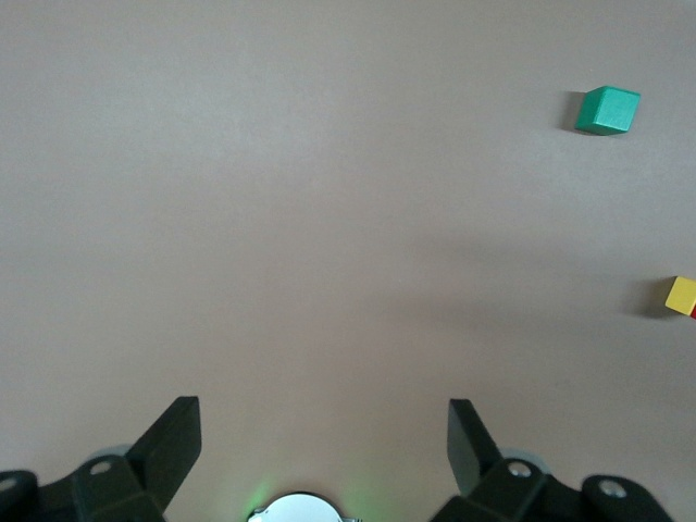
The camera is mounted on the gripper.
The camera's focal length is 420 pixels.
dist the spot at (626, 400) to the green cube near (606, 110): 18 inches
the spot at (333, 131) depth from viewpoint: 24 inches
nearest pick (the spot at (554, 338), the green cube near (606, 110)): the green cube near (606, 110)
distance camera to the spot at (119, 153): 24 inches
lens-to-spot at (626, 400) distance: 27 inches
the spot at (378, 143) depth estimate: 24 inches
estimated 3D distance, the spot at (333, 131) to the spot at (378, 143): 3 inches
